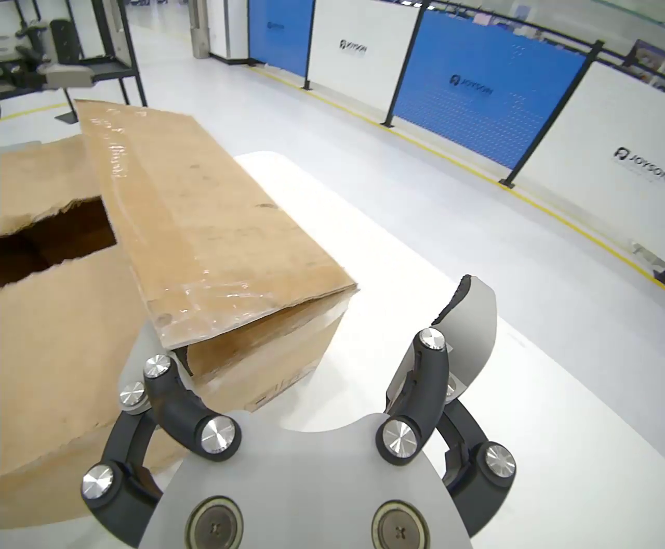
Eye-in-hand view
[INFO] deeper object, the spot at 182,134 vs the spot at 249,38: spot at 249,38
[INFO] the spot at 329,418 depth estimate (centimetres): 25.7
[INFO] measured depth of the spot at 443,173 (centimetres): 221.3
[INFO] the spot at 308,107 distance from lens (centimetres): 280.4
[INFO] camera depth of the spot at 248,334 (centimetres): 13.9
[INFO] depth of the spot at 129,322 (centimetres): 13.8
